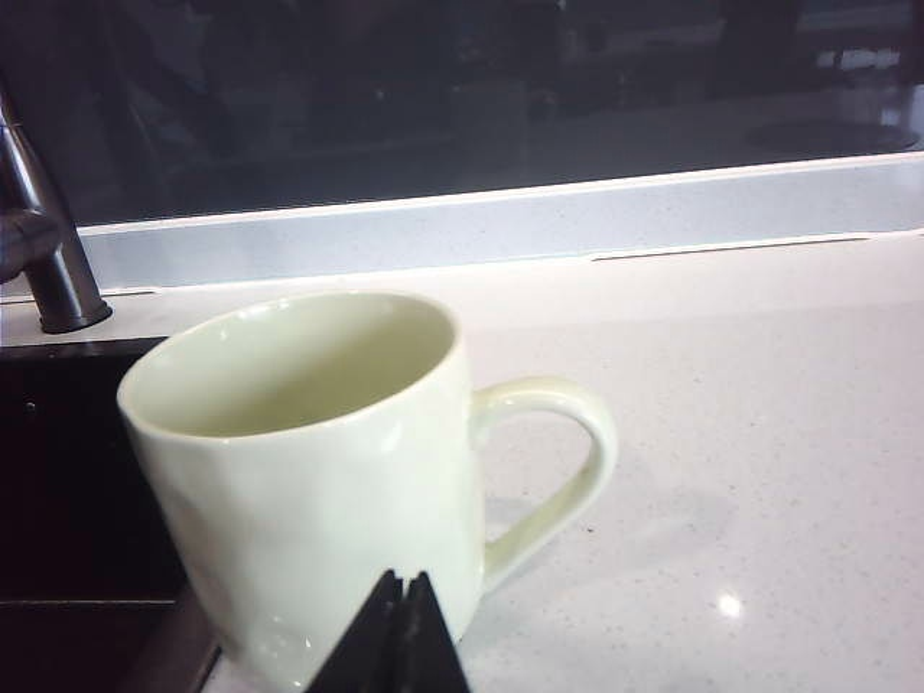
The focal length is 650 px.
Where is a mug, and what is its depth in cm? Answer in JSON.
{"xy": [311, 464], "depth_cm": 13.9}
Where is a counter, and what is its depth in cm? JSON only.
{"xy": [752, 475], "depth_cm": 24.9}
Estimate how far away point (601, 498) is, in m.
0.25
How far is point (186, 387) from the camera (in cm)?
18.4
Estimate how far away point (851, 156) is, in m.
0.47
